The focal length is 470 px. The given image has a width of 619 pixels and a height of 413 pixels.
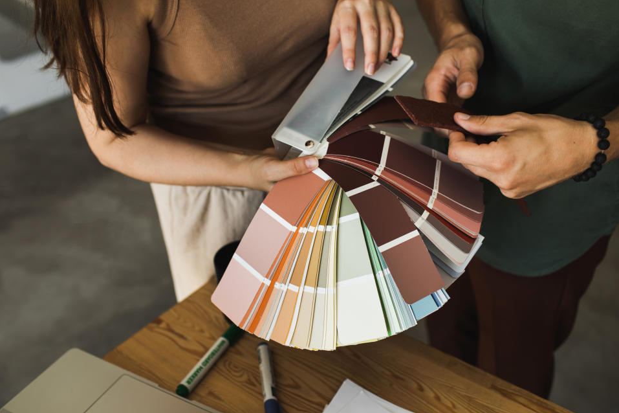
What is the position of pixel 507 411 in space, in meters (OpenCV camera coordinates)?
(0.31, 0.32, 0.73)

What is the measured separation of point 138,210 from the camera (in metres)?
2.57

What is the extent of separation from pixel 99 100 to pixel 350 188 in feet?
1.29

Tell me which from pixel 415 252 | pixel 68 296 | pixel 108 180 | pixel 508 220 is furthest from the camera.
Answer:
pixel 108 180

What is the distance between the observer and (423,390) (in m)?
0.76

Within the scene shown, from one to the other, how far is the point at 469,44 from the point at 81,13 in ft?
2.18

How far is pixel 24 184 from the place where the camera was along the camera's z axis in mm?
2720

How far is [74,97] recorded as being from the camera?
76 cm

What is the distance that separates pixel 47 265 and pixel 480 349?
2.01m

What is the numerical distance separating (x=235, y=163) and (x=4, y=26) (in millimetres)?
3139

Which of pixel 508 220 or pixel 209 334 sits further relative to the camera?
pixel 508 220

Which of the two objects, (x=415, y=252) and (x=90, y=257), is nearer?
(x=415, y=252)

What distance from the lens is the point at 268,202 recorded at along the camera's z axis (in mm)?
632

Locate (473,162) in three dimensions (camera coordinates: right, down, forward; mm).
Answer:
(236, -63, 677)

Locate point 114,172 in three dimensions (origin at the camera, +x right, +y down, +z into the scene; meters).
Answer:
(-1.17, -0.20, 2.82)

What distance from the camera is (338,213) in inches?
25.1

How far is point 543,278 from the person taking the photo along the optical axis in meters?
1.07

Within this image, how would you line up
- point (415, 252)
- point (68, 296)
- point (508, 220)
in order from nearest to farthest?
point (415, 252) < point (508, 220) < point (68, 296)

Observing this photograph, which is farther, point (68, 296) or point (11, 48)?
point (11, 48)

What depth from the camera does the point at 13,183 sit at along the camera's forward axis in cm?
272

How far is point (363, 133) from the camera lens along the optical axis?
664 millimetres

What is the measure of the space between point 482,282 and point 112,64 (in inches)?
37.0

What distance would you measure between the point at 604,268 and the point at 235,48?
212 cm
